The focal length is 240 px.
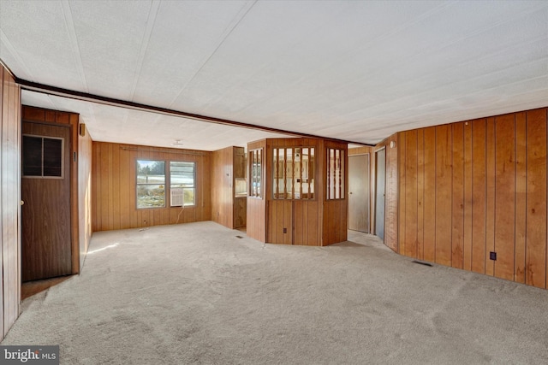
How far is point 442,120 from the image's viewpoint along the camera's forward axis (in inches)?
138

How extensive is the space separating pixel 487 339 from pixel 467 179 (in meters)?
2.36

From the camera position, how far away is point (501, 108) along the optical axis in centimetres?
294

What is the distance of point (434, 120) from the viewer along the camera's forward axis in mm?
3568

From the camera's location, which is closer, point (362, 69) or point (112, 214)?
point (362, 69)

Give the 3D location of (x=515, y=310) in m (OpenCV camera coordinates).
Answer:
(2.48, 1.32, 2.46)

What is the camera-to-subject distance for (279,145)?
504 centimetres

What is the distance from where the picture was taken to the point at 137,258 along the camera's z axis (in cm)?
403

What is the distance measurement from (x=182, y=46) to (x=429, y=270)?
4177 millimetres

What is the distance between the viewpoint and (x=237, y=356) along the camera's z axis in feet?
5.92

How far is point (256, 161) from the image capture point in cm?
554

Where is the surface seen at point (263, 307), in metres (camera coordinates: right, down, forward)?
(-0.11, 1.31, 2.50)

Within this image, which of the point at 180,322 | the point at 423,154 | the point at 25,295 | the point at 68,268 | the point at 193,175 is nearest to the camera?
the point at 180,322

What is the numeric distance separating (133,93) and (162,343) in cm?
233

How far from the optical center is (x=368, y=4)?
1189 millimetres

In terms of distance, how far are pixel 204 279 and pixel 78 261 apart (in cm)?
185

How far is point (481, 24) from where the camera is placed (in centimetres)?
133

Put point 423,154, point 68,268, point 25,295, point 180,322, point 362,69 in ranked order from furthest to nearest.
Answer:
point 423,154 → point 68,268 → point 25,295 → point 180,322 → point 362,69

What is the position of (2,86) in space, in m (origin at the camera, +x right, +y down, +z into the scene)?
(-2.14, -0.76, 1.89)

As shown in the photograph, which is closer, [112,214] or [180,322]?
[180,322]

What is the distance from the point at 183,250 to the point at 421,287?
3.84 metres

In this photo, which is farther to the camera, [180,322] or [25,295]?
[25,295]

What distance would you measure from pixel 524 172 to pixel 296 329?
3.50 meters
